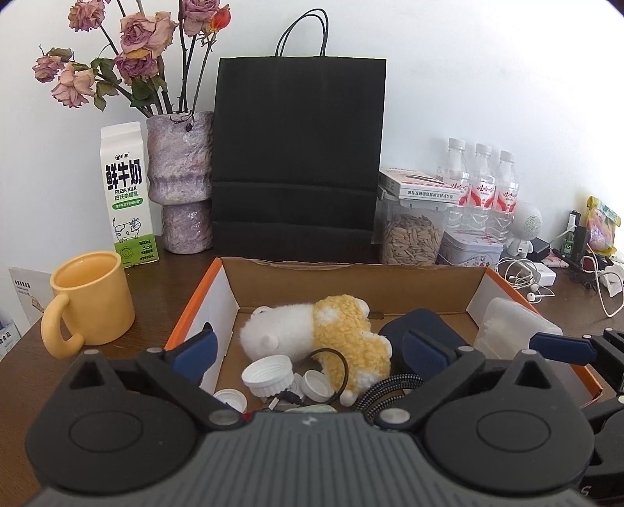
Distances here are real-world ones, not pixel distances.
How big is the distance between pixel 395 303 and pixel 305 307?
127 mm

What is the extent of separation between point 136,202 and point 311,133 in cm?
28.9

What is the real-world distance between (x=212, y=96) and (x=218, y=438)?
554mm

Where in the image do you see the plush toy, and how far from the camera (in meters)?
(323, 334), 0.239 meters

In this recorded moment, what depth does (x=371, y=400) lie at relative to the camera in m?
0.199

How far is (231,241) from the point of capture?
462mm

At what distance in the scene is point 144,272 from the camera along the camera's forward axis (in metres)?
0.413

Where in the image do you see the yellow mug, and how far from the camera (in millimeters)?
(91, 298), 234 millimeters

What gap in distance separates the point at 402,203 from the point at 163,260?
0.396 meters

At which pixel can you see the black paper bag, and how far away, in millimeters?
(298, 156), 408 millimeters

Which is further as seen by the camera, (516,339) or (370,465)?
(516,339)

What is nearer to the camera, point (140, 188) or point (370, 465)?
point (370, 465)

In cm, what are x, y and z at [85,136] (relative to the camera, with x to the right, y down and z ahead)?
(-52.7, -29.2, 48.4)

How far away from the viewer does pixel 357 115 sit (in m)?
0.374

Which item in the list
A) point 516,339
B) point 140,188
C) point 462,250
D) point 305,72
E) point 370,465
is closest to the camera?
point 370,465

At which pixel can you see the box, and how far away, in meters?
[350,280], 0.318 meters

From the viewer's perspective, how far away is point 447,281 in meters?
0.326

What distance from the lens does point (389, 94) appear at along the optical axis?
454mm

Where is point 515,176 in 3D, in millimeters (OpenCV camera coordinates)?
(413, -170, 460)

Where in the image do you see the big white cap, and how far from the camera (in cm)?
(267,376), 20.5 cm

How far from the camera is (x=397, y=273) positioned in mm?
318

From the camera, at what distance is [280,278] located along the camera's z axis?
318 millimetres
